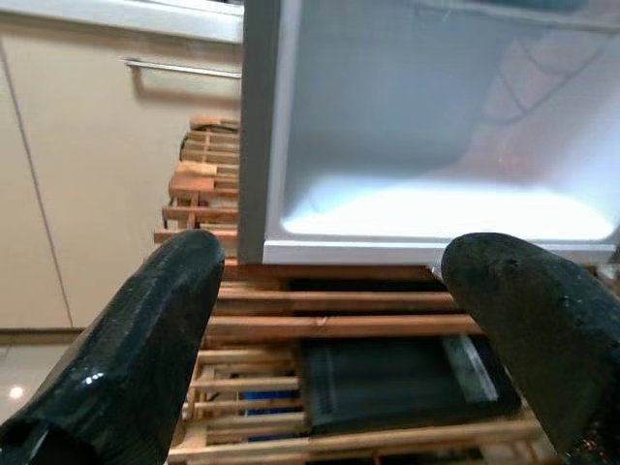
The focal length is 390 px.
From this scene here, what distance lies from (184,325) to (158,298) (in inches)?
0.40

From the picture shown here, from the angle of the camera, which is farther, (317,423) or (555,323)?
(317,423)

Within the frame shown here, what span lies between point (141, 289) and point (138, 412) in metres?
0.02

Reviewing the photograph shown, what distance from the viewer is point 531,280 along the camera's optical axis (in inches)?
2.89

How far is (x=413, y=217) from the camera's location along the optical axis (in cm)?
41.2

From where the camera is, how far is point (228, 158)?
57.3cm

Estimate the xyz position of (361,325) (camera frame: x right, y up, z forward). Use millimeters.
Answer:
(44, -83, 332)

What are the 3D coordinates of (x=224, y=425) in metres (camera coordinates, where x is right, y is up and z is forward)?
(-0.094, -0.217, 0.430)

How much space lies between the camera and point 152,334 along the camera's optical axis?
0.06m

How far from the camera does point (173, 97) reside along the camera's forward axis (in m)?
0.67

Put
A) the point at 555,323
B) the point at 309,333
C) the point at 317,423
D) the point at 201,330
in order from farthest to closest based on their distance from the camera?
1. the point at 317,423
2. the point at 309,333
3. the point at 201,330
4. the point at 555,323

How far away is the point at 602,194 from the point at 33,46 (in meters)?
0.81

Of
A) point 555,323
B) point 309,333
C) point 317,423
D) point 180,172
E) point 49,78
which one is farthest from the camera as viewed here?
point 49,78

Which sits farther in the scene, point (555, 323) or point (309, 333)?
point (309, 333)

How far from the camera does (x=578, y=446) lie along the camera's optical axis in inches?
2.54

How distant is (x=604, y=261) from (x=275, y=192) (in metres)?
0.35

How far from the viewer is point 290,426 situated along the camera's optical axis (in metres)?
0.44

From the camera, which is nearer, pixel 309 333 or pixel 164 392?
pixel 164 392

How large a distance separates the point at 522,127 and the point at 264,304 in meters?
0.41

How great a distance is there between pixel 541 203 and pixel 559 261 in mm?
460

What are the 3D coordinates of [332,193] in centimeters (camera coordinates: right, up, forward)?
(2.4, 3.7, 42.8)

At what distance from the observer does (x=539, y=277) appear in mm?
72

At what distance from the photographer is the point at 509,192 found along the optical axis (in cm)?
49.0
